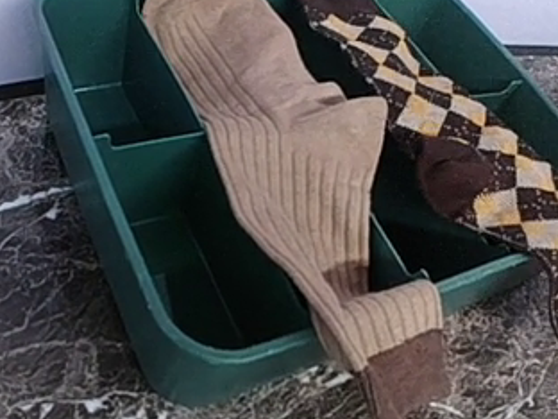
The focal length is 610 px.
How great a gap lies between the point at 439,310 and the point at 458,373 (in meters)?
0.109

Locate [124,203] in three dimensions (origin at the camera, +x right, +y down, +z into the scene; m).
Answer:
(-0.079, -0.004, 0.309)

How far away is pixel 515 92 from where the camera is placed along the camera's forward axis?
407mm

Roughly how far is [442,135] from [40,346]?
0.238m

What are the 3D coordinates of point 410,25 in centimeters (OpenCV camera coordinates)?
(10.4, -14.3, 45.9)

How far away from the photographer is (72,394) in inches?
10.37

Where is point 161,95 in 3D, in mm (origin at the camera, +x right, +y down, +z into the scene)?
(-63, -63, 331)

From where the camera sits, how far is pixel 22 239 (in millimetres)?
304

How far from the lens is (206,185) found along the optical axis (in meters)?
0.307

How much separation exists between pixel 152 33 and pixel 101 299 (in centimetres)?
15.2

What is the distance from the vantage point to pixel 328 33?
14.29 inches

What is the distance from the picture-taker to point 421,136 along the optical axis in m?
0.328

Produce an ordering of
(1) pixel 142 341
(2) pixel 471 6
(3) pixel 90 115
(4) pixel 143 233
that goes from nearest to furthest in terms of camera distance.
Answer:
(1) pixel 142 341, (4) pixel 143 233, (3) pixel 90 115, (2) pixel 471 6

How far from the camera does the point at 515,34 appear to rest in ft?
2.052

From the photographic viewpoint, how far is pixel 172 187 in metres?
0.317

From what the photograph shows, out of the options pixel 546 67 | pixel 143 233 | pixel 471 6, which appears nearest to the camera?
pixel 143 233

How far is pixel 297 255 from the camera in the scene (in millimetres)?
242

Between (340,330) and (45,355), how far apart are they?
0.150 m

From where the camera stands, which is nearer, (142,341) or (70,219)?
(142,341)

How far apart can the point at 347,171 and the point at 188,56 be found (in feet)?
0.381

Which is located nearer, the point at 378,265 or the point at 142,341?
the point at 142,341

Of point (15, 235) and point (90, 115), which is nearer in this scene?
point (15, 235)

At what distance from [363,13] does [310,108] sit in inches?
4.88
